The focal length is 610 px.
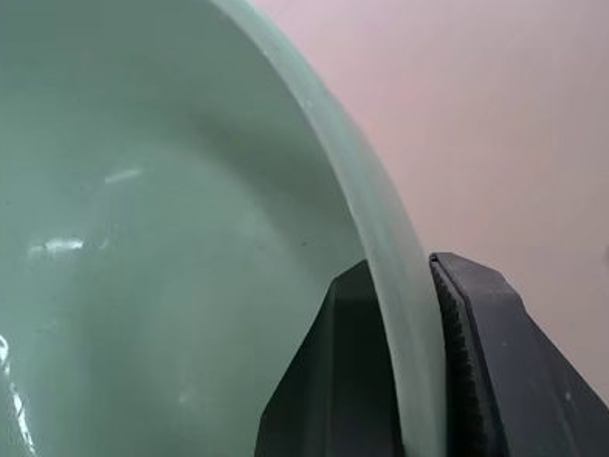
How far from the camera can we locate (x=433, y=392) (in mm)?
65

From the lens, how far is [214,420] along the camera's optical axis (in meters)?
0.124

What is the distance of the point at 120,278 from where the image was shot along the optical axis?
0.135m

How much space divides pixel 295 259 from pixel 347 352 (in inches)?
2.00

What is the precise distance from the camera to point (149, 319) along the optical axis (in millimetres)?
131

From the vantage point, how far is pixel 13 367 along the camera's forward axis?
5.53 inches

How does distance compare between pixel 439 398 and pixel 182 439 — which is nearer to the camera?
pixel 439 398

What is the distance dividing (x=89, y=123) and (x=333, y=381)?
8.2 cm

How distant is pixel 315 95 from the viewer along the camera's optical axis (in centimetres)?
7.0

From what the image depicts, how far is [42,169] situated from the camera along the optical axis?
0.428ft

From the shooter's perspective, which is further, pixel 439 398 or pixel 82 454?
pixel 82 454

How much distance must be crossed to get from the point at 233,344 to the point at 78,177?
1.88 inches

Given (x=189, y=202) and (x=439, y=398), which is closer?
(x=439, y=398)

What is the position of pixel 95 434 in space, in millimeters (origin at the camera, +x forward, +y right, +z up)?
(135, -44, -44)

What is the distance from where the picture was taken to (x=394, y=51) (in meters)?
0.163

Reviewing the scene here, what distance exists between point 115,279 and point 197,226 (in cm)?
2.5

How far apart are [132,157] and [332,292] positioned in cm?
6.9

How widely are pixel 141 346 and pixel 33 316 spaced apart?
28 mm

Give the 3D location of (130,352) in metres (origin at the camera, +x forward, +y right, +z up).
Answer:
(0.133, -0.036, -0.026)

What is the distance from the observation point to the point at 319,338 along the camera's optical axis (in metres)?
0.067

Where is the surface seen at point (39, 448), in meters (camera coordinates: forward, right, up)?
(0.138, -0.057, -0.048)
